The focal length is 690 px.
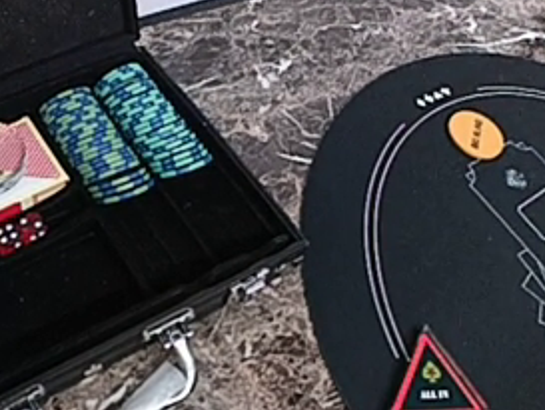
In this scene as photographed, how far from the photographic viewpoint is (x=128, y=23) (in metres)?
0.493

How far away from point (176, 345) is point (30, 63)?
0.757 ft

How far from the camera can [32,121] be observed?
44.7 centimetres

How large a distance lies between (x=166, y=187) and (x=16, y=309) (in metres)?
0.123

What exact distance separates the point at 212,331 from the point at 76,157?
14.1cm

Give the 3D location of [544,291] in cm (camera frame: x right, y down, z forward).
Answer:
(19.8, 5.6, 47.0)

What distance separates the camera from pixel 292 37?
1.921ft

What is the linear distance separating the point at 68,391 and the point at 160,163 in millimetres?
156

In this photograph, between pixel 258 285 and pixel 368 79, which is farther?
pixel 368 79

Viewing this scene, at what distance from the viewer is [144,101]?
45.9 centimetres

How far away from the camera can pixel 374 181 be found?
1.637 ft

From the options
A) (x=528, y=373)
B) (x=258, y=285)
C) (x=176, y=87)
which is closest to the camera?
(x=258, y=285)

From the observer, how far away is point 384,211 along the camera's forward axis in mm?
484

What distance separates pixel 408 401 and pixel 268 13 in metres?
0.362

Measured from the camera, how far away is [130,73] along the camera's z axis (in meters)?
0.469

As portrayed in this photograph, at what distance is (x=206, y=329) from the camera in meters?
0.407

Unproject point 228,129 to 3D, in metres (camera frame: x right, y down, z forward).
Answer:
(-0.032, -0.056, 0.506)

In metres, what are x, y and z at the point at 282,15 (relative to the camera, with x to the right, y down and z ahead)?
(0.012, -0.170, 0.602)

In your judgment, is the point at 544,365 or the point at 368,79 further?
the point at 368,79

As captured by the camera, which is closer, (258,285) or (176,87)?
(258,285)

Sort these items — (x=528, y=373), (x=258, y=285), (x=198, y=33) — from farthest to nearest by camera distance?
(x=198, y=33), (x=528, y=373), (x=258, y=285)

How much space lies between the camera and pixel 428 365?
414mm

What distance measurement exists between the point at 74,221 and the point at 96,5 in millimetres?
165
